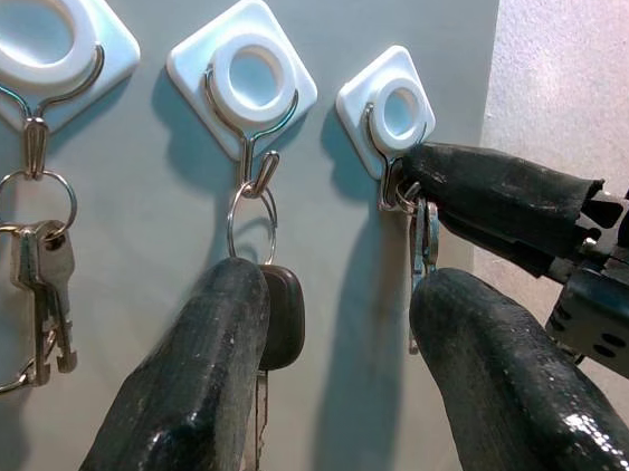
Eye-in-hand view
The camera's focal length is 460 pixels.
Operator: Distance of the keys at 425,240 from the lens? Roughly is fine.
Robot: 170 millimetres
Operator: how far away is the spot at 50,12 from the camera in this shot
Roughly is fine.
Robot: 115 millimetres
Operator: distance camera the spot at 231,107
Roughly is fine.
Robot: 144 millimetres
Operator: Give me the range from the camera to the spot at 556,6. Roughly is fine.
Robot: 263 millimetres
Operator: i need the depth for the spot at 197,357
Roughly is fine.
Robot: 64 millimetres
